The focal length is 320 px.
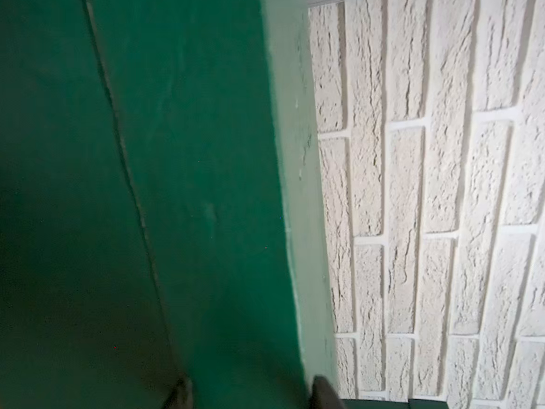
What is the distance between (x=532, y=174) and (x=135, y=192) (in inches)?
18.68

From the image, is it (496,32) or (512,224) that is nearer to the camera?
(496,32)

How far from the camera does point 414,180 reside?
1.377 ft

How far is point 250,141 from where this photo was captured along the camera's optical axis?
0.064m

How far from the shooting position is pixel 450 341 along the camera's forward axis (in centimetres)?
51.0

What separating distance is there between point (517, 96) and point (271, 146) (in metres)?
0.421

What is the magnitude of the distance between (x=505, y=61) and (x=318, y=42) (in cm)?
20.2

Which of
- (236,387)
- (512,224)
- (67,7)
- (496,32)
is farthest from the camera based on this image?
(512,224)

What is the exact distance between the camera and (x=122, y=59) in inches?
2.41

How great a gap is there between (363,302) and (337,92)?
0.986ft

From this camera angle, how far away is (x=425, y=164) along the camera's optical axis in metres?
0.410

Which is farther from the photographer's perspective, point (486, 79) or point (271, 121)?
point (486, 79)

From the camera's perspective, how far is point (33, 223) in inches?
3.19

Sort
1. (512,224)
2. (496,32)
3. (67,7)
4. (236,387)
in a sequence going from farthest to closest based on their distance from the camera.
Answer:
(512,224) → (496,32) → (236,387) → (67,7)

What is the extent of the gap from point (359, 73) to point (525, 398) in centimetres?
55.3

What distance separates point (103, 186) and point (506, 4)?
0.432 m

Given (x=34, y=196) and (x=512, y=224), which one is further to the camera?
(x=512, y=224)

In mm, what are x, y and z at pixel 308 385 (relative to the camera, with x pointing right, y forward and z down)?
(9, 82, 44)

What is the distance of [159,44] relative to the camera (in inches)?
2.33

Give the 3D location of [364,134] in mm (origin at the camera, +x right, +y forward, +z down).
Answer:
(115, 406, -82)

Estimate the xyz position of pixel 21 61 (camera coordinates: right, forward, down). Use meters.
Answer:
(-0.055, 0.066, -0.029)

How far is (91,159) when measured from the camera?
7.1cm

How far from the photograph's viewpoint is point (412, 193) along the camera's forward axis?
1.401ft
